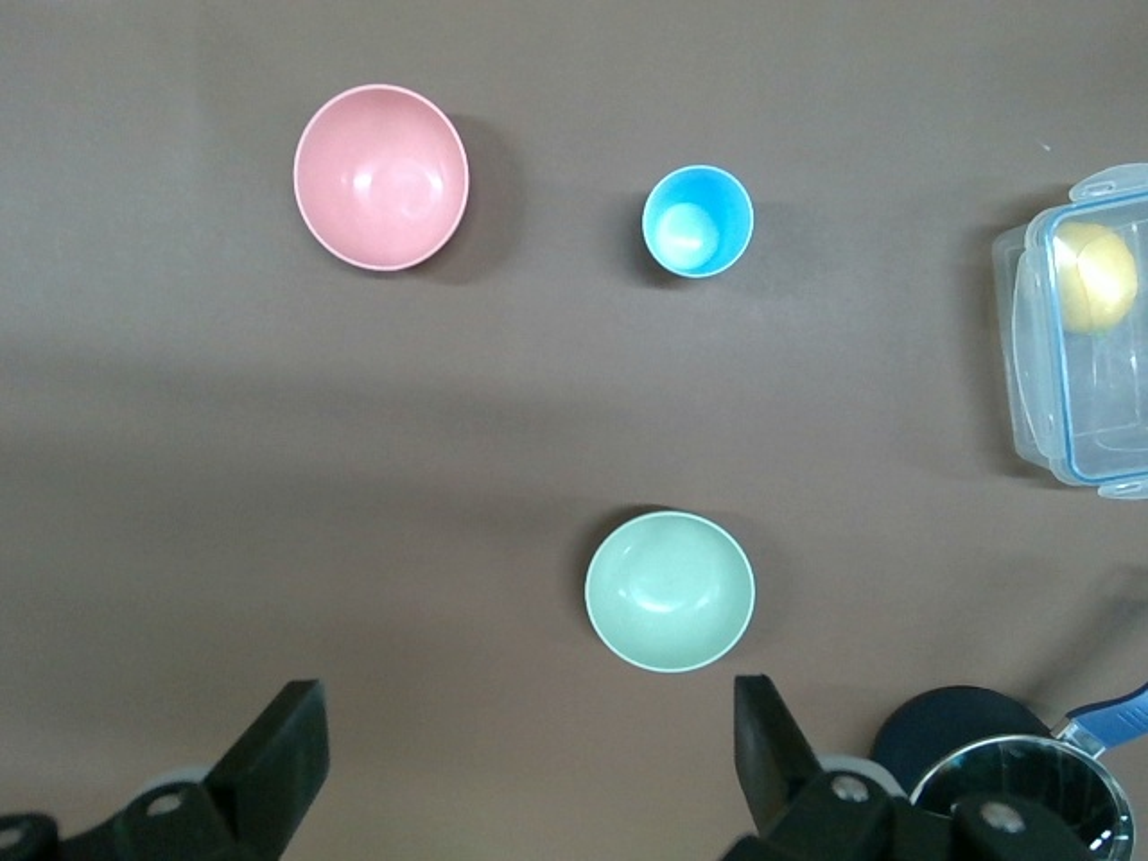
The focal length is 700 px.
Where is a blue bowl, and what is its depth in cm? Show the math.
Pixel: (700, 210)
Endpoints: (697, 165), (697, 277)
Span in pixels = 277 - 165 = 112 px
Physical span ≈ 8.2 cm
Depth = focal length × physical span / span in pixels = 700 × 8.2 / 112 = 51.2 cm
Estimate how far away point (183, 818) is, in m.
0.099
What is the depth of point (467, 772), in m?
0.645
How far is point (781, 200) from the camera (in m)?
0.549
